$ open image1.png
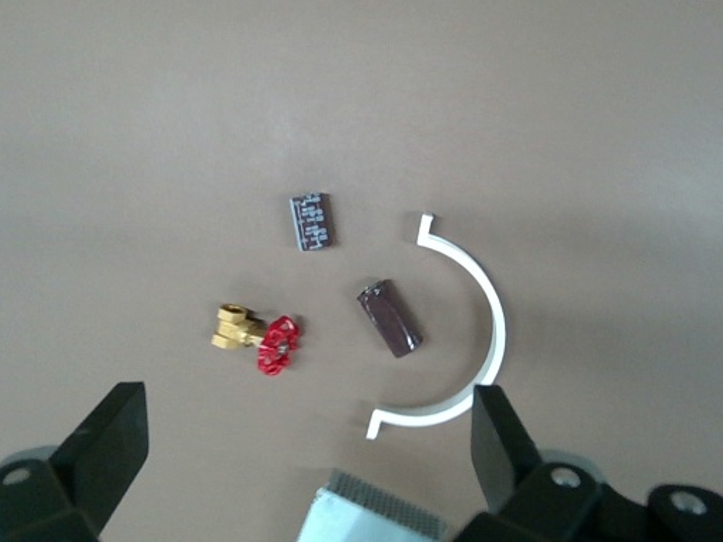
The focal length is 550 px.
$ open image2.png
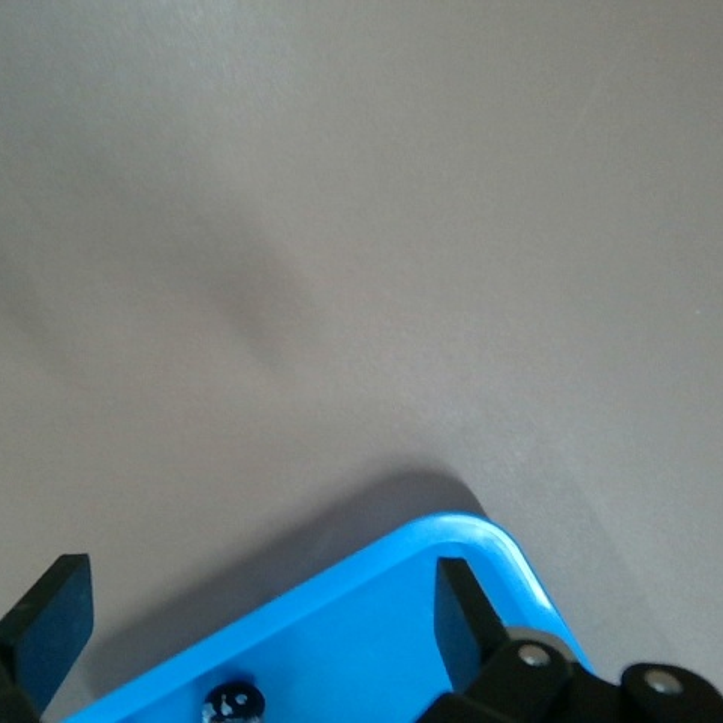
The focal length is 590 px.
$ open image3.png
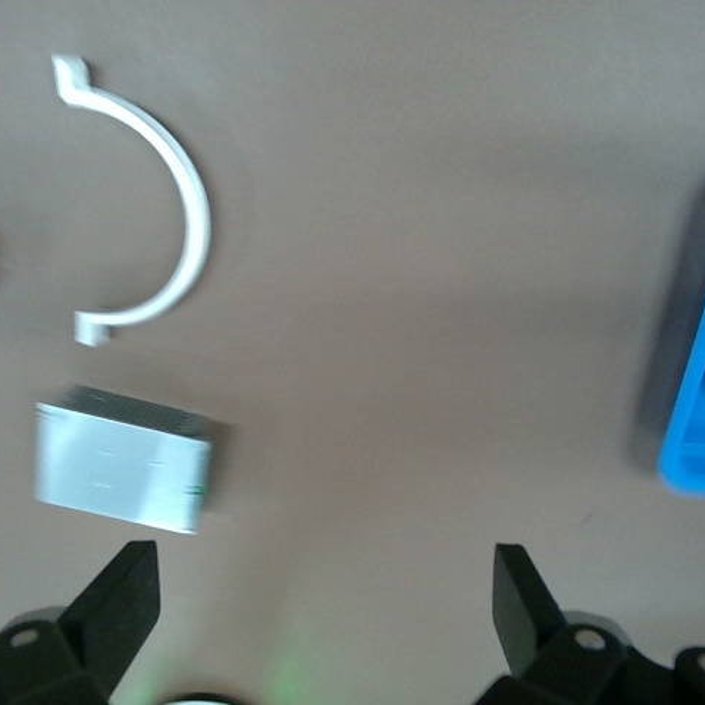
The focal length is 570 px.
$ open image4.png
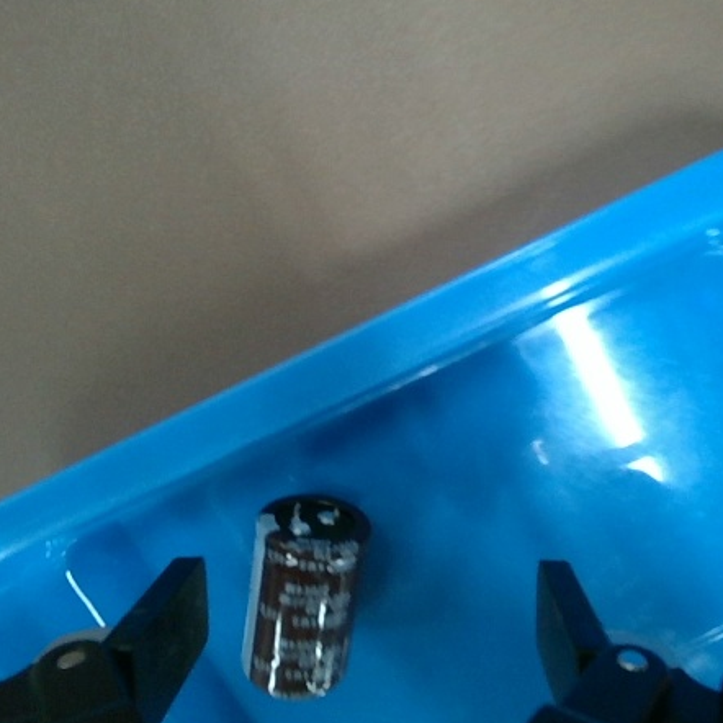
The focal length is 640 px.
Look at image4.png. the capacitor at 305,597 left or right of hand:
left
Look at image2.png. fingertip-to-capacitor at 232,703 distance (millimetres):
157
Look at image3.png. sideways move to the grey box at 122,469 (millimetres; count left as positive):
185
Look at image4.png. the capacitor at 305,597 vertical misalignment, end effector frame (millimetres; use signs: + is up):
3
